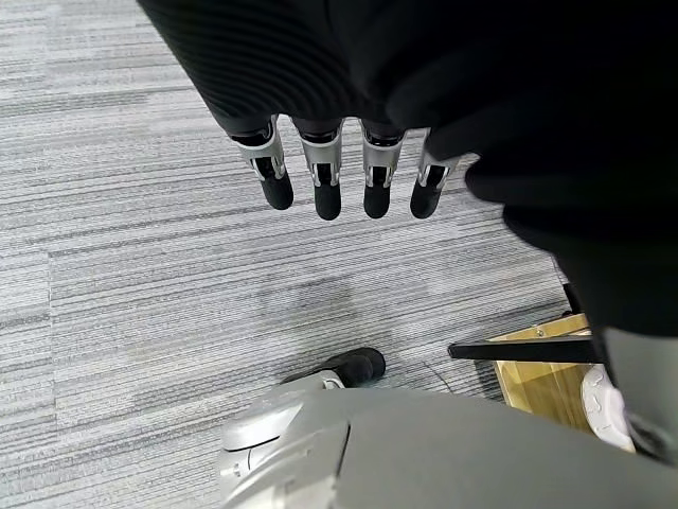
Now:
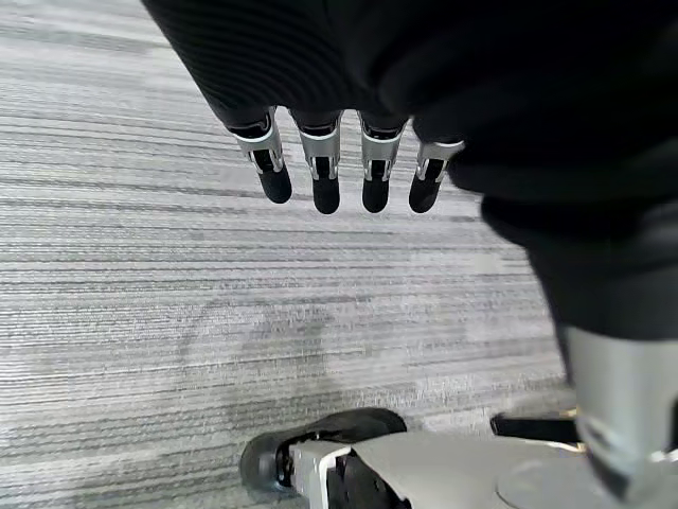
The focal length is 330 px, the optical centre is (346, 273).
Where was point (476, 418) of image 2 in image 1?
[437, 348]
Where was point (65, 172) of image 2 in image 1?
[114, 219]
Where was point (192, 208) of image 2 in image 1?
[209, 229]
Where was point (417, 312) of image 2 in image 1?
[389, 279]
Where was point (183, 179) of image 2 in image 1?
[198, 207]
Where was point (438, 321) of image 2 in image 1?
[405, 284]
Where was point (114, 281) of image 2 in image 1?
[171, 293]
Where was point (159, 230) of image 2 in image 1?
[191, 251]
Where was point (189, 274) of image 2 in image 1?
[218, 279]
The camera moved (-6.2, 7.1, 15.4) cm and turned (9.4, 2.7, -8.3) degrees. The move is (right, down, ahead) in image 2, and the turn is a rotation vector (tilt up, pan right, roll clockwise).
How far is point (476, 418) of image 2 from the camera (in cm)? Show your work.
Same point in image 1: (437, 348)
Lens distortion: small
Corrected for the turn = (437, 348) rotated by (-9.4, -2.7, 8.3) degrees = (409, 418)
Disparity in x = 409 − 476 = -67 px
Pixels from centre = 409 − 346 = 63 px
Depth = (focal length × move right − pixels from centre × move ahead) / disparity = (330 × (-6.2) − 63 × 15.4) / (-67) = (-2046 − 970.2) / (-67) = -3016.2 / (-67) = 45.0 cm
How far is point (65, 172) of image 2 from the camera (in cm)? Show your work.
Same point in image 1: (114, 219)
Lens distortion: small
Corrected for the turn = (114, 219) rotated by (-9.4, -2.7, 8.3) degrees = (102, 238)
Disparity in y = 238 − 172 = 66 px
Pixels from centre = 238 − 273 = -35 px
Depth = (focal length × move down − pixels from centre × move ahead) / disparity = (330 × 7.1 − (-35) × 15.4) / 66 = (2343 − (-539)) / 66 = 2882 / 66 = 43.7 cm
